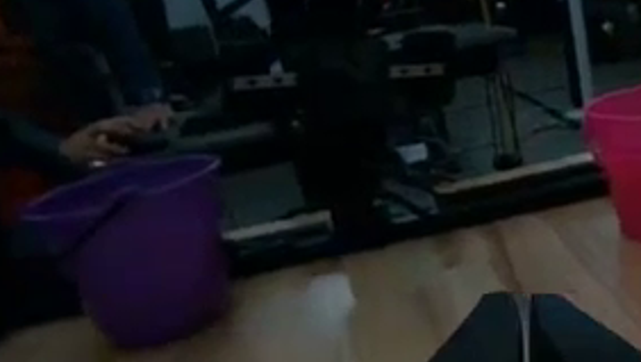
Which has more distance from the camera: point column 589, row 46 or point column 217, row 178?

point column 589, row 46

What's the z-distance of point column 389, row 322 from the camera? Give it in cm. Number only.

59.2

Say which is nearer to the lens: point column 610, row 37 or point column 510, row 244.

point column 510, row 244

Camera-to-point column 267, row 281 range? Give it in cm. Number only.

75.9

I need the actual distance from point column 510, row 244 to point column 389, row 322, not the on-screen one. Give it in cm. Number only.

16.5

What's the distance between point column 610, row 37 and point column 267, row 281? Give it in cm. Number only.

459.3

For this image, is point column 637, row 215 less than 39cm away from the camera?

Nope.

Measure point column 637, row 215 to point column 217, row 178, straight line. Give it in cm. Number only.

36.7

